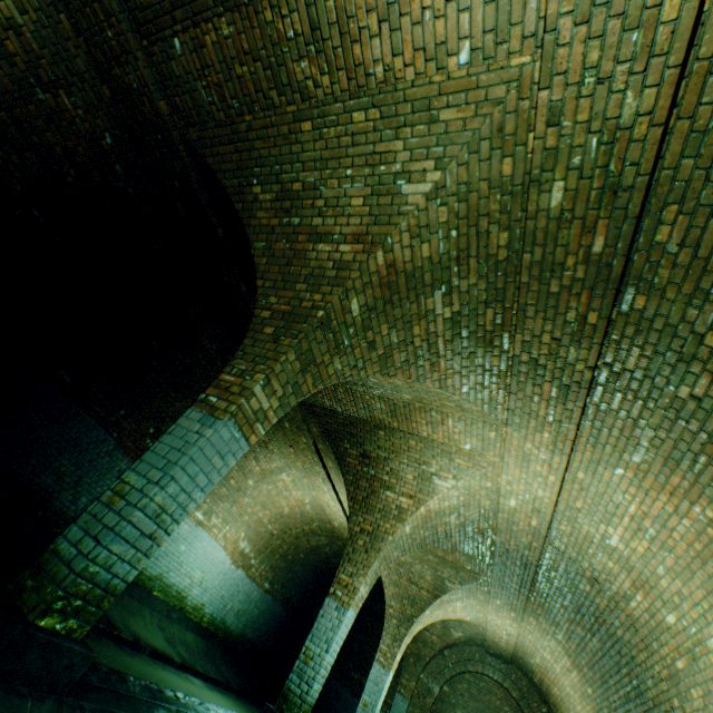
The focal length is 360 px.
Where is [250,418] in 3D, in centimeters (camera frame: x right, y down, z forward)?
(-97, 56, 326)

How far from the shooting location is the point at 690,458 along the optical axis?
11.7 ft

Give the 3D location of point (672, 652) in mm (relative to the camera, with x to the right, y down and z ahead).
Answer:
(4094, 3834, 4621)

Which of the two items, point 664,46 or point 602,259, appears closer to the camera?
point 664,46

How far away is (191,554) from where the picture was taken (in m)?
9.33

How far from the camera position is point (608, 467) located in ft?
14.8

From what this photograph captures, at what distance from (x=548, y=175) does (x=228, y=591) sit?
12887 millimetres

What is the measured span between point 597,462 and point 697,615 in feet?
6.00

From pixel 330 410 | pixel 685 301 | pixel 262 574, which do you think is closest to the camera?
pixel 685 301

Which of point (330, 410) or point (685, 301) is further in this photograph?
point (330, 410)

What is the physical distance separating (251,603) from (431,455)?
9.76 metres

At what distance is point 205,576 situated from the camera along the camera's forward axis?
32.5ft

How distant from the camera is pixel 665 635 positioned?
4699 millimetres

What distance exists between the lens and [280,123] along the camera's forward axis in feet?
12.5

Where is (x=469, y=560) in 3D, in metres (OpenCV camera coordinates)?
(2.75, 4.97, 8.67)

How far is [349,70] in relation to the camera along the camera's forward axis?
3205 millimetres

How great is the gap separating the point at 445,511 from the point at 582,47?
22.2 ft

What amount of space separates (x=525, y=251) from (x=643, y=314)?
1.21 metres

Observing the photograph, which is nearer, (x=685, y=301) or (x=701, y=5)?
(x=701, y=5)

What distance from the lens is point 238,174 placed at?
4340 millimetres

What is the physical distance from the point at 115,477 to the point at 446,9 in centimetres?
886

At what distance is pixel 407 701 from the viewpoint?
12.0 metres

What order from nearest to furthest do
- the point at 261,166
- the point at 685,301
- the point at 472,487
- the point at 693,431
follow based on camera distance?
the point at 685,301
the point at 693,431
the point at 261,166
the point at 472,487
